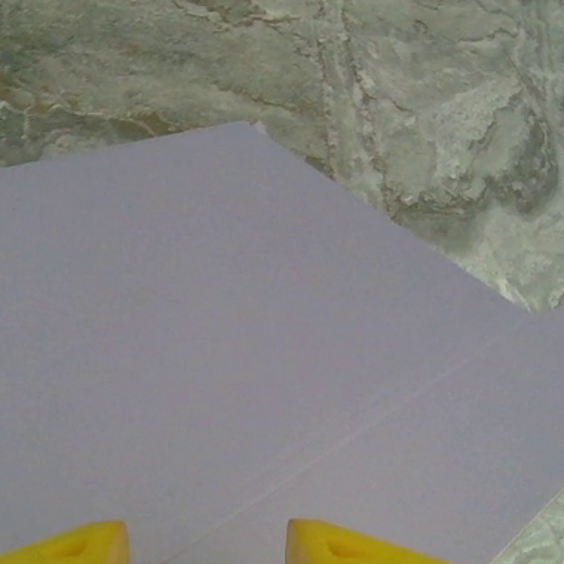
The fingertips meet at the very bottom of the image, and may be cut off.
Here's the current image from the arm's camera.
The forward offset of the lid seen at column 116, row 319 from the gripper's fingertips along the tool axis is 0.077 m.
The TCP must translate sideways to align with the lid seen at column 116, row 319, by 0.024 m left.
